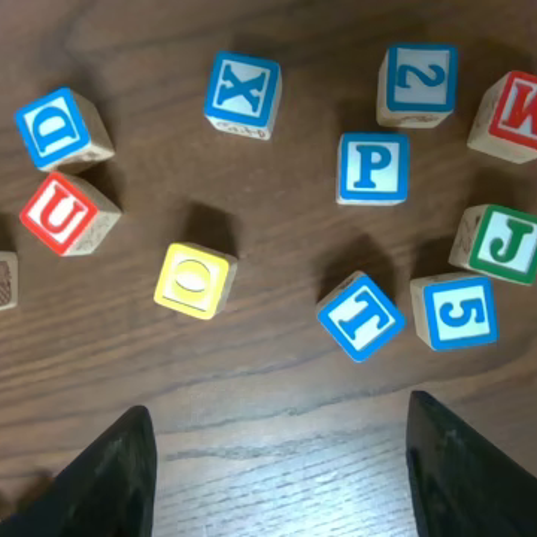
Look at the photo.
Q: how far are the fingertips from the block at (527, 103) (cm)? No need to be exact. It's 19 centimeters.
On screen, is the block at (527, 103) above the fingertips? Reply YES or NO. YES.
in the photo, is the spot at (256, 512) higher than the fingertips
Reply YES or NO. NO.
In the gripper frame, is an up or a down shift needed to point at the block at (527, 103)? You'd move up.
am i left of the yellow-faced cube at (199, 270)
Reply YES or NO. NO
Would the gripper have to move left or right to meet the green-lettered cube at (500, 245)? My answer: right.
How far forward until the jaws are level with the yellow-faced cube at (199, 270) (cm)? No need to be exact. About 13 centimeters.
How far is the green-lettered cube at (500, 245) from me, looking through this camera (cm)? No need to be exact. It's about 21 centimeters away.
